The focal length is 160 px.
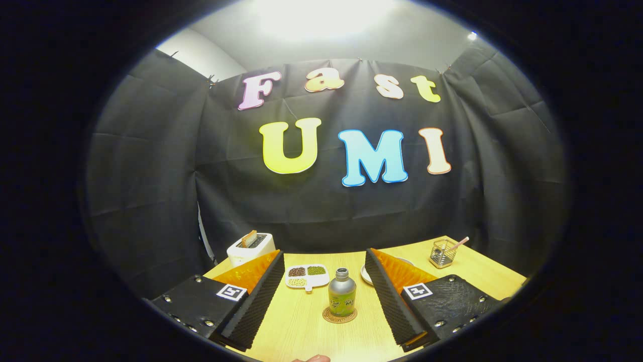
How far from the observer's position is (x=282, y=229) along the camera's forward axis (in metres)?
0.710

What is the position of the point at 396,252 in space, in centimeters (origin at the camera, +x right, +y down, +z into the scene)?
(30.1, 31.6, 60.9)

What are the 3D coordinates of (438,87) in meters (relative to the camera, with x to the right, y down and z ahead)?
(0.795, -0.817, 0.734)

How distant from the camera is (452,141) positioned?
2.404ft

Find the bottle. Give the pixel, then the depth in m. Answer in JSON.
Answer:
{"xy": [342, 292], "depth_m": 0.243}

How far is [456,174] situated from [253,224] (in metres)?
1.135

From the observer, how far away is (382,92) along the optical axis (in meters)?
0.740

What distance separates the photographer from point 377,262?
0.365ft

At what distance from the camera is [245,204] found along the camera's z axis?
71.2 cm

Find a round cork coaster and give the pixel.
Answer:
(341, 320)

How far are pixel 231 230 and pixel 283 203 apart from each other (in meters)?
0.331

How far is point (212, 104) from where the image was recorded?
73.2 centimetres

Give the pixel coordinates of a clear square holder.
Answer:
(442,252)

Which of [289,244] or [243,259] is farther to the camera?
[289,244]

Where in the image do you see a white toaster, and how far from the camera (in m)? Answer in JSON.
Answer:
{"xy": [250, 248], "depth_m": 0.443}

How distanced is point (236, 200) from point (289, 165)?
0.328m

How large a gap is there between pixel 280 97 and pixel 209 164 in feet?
1.853

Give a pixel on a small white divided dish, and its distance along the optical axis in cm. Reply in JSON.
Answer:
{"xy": [307, 277], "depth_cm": 46.9}

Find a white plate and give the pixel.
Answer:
[366,275]

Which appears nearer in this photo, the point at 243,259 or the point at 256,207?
the point at 243,259

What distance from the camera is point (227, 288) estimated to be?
6.0 centimetres

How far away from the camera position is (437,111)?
73.4 cm

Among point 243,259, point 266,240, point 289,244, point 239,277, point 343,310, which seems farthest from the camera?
point 289,244
